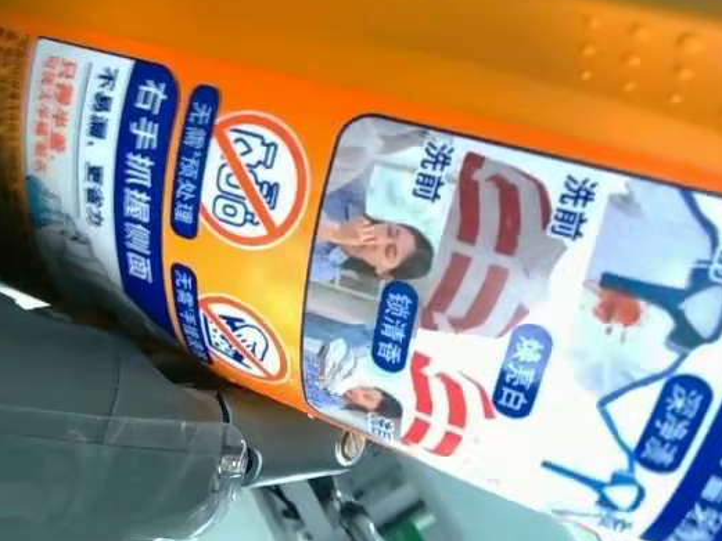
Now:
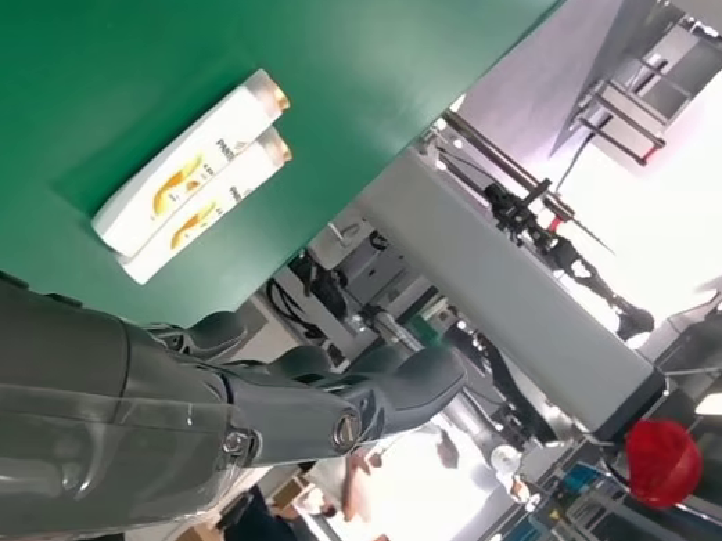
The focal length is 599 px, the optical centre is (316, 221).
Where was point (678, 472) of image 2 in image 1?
out of view
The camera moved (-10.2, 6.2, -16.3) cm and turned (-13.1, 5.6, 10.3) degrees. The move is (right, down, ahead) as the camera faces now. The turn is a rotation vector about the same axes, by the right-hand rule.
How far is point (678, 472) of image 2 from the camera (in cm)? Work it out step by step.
Match in image 1: out of view, so can't triangulate
Depth: about 164.0 cm
